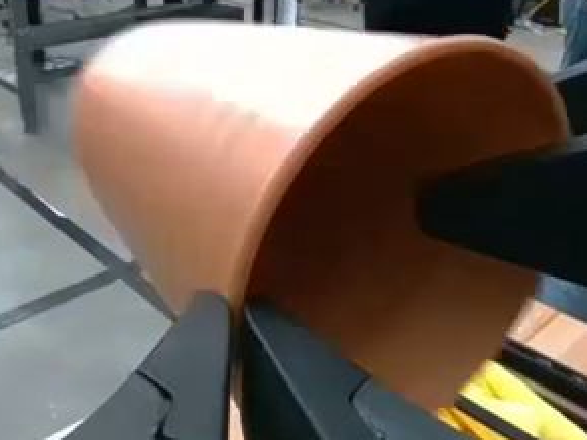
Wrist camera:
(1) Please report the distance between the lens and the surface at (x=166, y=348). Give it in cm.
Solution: Approximately 8.0 cm.
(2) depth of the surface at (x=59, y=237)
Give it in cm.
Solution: Approximately 239.0 cm.
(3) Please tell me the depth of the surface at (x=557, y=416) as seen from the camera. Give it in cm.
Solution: Approximately 56.5 cm.
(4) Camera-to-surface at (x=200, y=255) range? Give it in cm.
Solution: Approximately 11.1 cm.
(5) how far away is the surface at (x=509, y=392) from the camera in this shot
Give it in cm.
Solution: Approximately 58.5 cm.
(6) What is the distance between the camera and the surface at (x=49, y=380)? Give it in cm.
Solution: Approximately 173.7 cm.
